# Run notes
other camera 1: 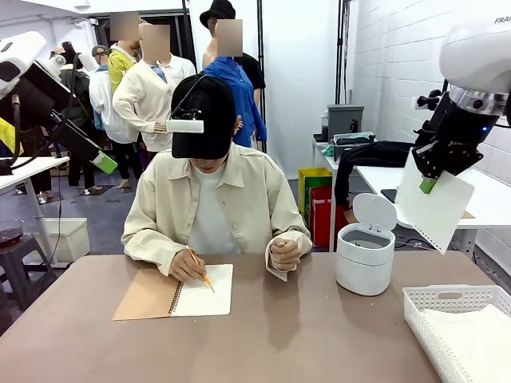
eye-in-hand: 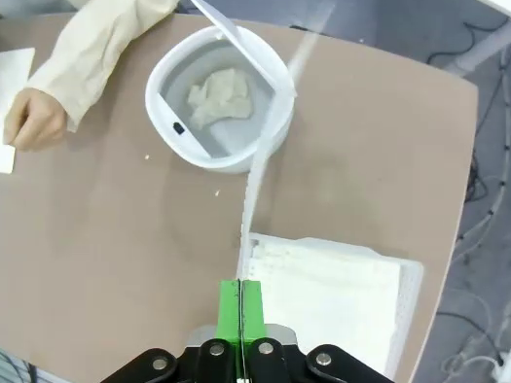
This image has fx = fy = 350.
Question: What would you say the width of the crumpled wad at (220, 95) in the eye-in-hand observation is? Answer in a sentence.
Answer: The crumpled wad at (220, 95) in the eye-in-hand observation is approximately 79mm in width.

